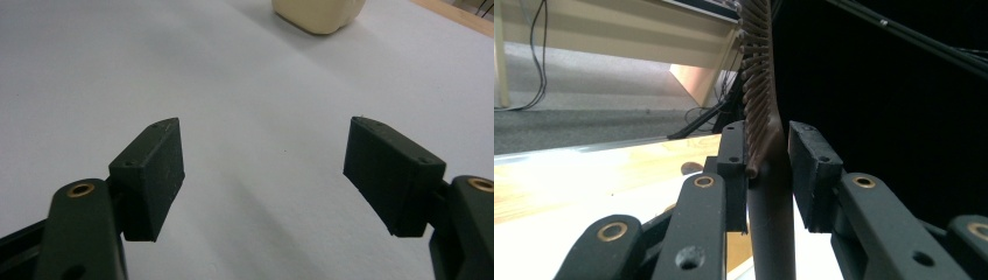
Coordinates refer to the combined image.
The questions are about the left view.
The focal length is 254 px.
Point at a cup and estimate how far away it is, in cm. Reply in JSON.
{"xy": [317, 12], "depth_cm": 24.5}
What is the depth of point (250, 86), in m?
0.215
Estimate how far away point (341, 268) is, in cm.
13.6
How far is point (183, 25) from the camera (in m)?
0.262
